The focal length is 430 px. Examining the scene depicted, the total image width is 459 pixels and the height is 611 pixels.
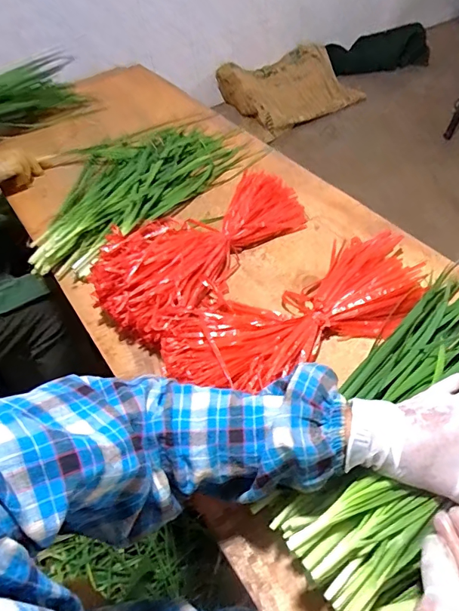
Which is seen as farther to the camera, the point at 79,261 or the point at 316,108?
the point at 316,108

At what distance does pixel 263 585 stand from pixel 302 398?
192 millimetres

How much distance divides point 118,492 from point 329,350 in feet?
1.000

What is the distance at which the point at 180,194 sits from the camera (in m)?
0.745

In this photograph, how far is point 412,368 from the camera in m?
0.447

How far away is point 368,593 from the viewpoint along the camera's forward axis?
0.283 meters

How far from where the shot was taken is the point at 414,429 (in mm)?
313

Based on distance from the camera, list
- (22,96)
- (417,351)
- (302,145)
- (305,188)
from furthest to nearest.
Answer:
(302,145) > (22,96) > (305,188) > (417,351)

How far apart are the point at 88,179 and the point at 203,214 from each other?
0.254 metres

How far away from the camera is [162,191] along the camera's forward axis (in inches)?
29.03

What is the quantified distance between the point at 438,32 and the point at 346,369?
258.9 centimetres

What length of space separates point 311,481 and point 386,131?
176.0 centimetres

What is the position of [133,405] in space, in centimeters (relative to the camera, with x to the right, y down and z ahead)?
(-7.4, 7.8, 33.3)

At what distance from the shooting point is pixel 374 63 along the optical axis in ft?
6.844

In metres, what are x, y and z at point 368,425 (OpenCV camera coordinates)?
(0.105, 0.090, 0.315)

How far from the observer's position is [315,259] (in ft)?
2.028

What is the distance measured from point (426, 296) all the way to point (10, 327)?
74.0 centimetres

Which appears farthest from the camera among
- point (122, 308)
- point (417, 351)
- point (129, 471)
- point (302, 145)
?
point (302, 145)

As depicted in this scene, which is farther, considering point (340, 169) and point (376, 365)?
point (340, 169)

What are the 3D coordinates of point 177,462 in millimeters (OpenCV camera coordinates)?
(-40, 122, 329)

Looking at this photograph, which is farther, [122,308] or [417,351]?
[122,308]

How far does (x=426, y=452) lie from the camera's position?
11.79 inches

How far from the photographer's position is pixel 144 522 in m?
0.343
